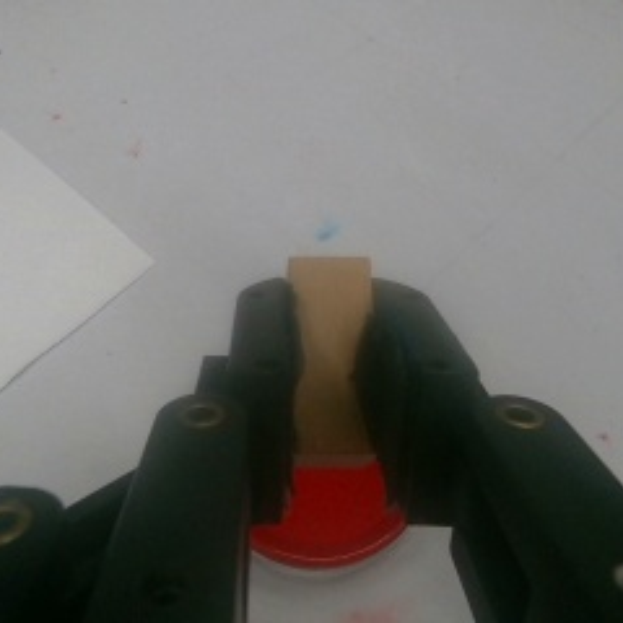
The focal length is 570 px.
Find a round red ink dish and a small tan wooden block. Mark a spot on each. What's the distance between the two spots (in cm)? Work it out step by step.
Round red ink dish: pixel (341, 525), depth ≈ 16.8 cm
Small tan wooden block: pixel (330, 279), depth ≈ 10.4 cm
Gap across the image ≈ 7.0 cm
Depth gap = 16.8 − 10.4 = 6.4 cm
Total distance = √(gap across the image² + depth gap²) = √(7.0² + 6.4²) = 9.5 cm
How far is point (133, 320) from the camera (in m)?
0.212
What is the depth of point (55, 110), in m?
0.265
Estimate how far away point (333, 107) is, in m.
0.279
